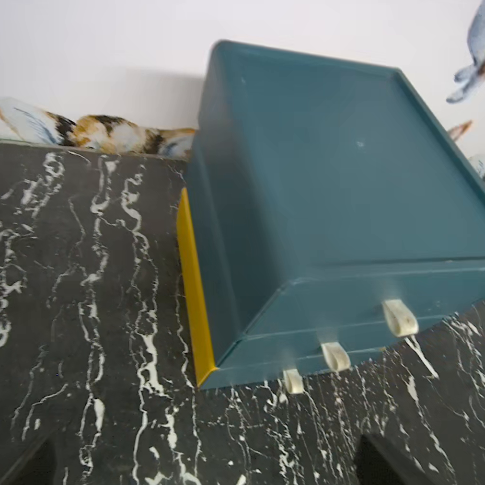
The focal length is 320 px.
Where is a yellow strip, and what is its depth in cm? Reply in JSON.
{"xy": [203, 353], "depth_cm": 30.2}
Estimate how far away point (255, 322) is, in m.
0.195
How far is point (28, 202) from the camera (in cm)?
40.7
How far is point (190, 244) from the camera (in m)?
0.339
